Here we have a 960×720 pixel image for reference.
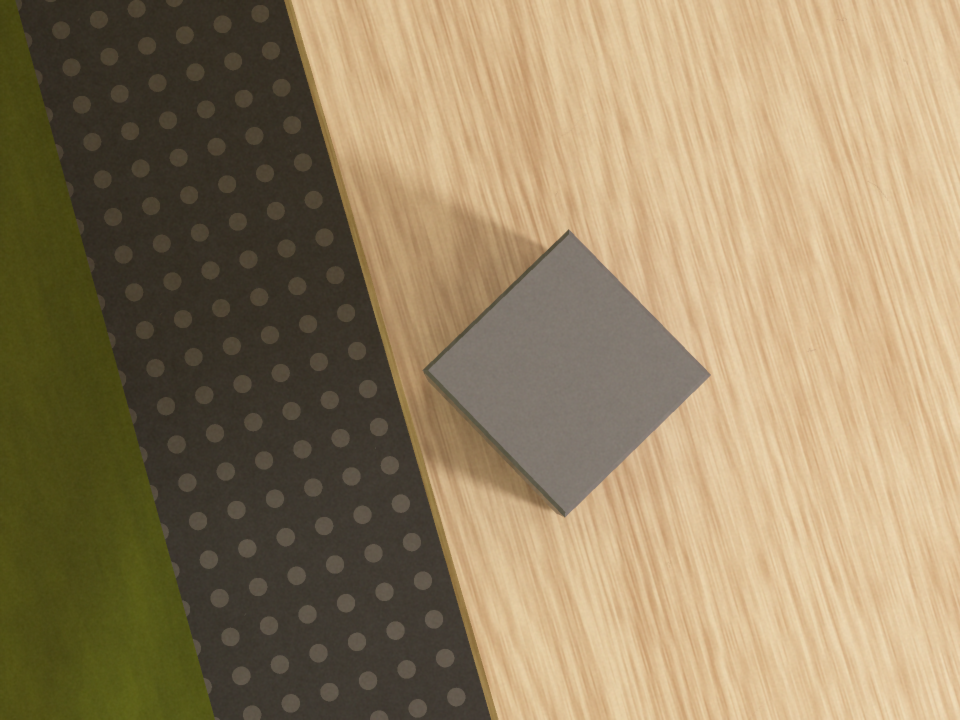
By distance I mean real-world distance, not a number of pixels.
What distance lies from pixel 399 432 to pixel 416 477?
0.03m

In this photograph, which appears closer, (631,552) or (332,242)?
(631,552)

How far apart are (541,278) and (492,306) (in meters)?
0.01

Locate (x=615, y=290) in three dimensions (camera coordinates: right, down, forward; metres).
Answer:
(0.034, -0.017, 0.435)

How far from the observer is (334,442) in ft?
3.94

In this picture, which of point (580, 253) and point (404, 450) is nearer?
point (580, 253)

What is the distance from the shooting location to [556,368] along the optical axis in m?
0.43

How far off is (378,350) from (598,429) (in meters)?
0.78

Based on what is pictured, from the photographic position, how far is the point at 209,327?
47.51 inches

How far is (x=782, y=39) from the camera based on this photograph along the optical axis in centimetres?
49.1

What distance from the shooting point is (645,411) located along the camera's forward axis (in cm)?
43.3

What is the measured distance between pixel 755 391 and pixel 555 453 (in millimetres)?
79

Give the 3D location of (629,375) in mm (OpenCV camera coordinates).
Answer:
(37, 4, 434)

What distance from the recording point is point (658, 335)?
1.426ft

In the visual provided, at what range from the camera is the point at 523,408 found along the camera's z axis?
433 millimetres

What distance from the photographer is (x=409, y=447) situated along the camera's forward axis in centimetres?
120.2

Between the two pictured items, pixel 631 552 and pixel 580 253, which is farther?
pixel 631 552
